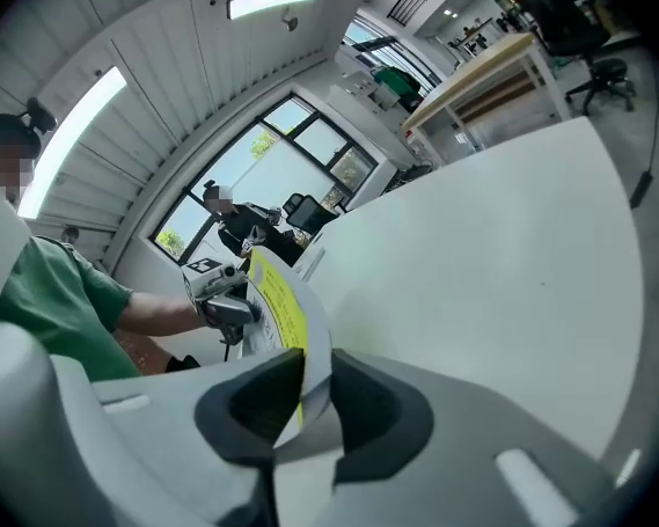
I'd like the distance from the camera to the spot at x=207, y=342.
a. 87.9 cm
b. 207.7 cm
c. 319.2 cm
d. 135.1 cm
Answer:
b.
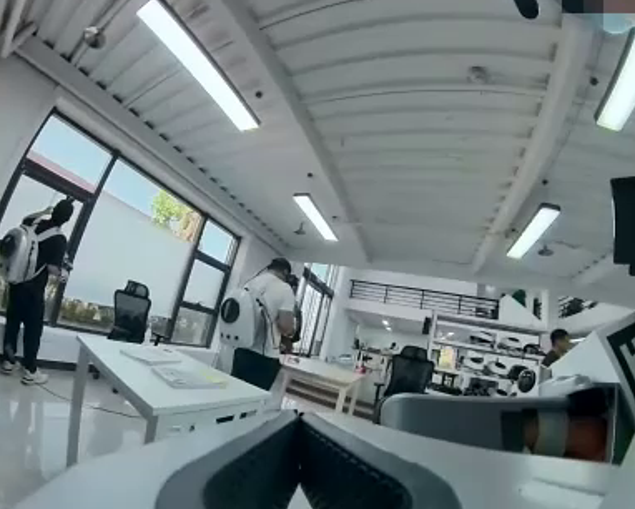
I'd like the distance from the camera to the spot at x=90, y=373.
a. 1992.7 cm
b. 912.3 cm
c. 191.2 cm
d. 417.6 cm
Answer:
c.
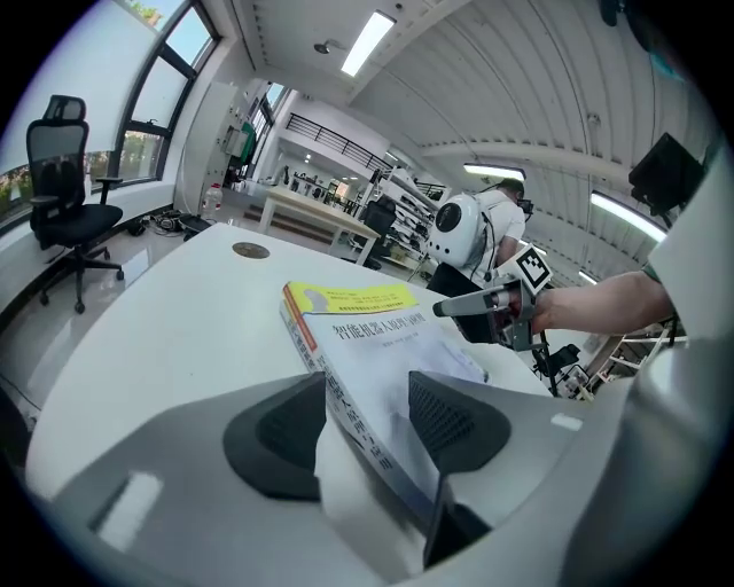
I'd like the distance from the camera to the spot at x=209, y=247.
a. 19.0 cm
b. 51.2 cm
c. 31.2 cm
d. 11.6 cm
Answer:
a.
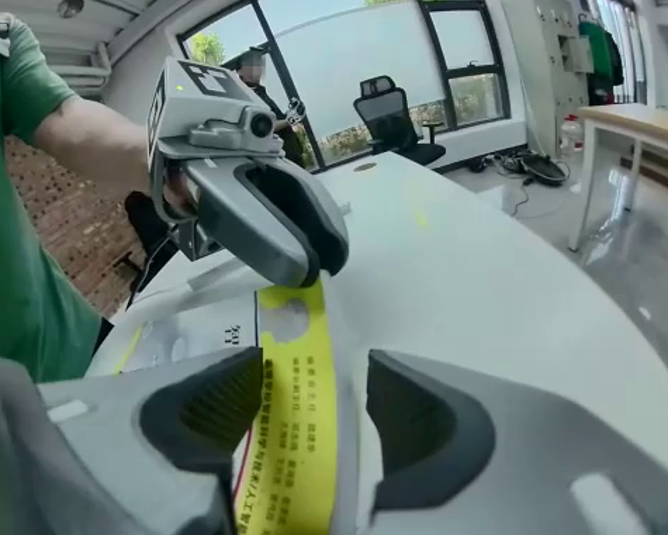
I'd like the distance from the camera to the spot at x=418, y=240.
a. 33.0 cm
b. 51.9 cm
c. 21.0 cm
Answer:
c.
